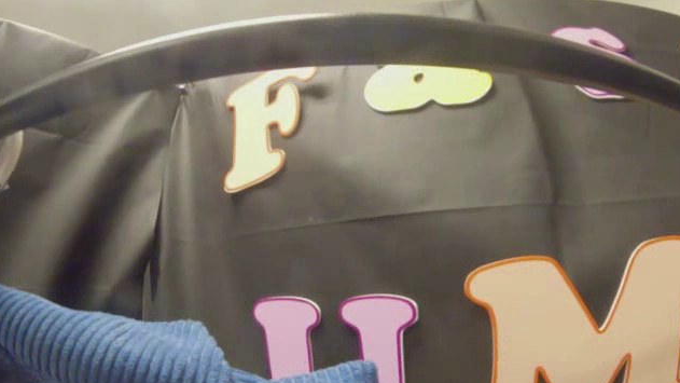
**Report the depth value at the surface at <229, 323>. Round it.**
~60 centimetres

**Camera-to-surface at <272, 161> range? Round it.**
~69 centimetres

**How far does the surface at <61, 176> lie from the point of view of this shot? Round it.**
~58 centimetres

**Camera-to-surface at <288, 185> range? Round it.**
~65 centimetres

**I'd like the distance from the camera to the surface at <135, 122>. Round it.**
~83 centimetres

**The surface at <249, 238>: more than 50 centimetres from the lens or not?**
Yes

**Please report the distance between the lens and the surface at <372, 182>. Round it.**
~56 centimetres

